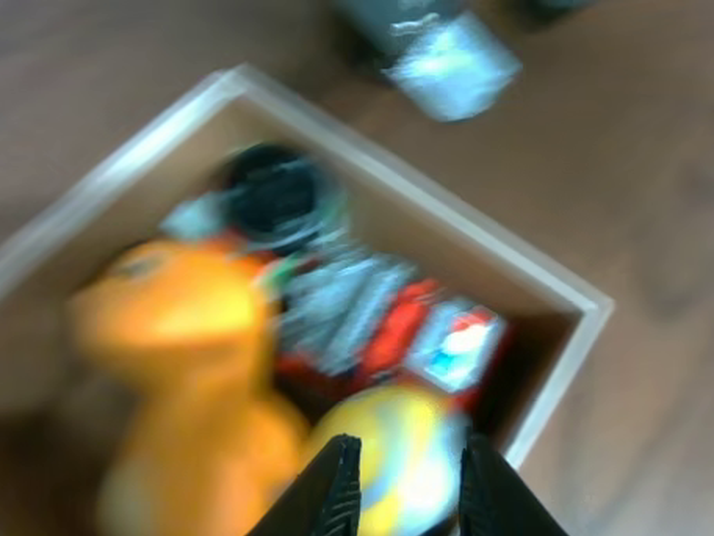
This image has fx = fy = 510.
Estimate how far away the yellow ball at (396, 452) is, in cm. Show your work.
True size: about 5.2 cm
Opposite edges: (369, 389), (430, 530)
Size in the image = sqrt((430 - 369)^2 + (530 - 389)^2) = 154 px
Depth = focal length * true size / size in the image = 510 * 5.2 / 154 = 17.2 cm
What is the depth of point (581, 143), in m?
0.345
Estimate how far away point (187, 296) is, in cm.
19.3
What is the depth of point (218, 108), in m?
0.212
